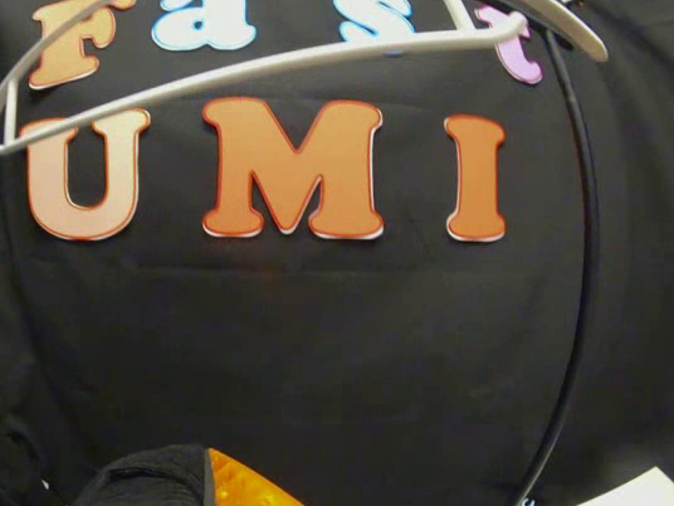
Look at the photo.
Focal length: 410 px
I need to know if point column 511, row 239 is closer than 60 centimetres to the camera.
No.
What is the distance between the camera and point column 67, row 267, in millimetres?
738 millimetres.
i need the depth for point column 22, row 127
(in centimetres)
69.3 centimetres.
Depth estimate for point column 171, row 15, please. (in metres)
0.754 metres.
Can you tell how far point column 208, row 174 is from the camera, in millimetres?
782 millimetres.
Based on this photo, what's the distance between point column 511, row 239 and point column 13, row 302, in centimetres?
120.3 centimetres.
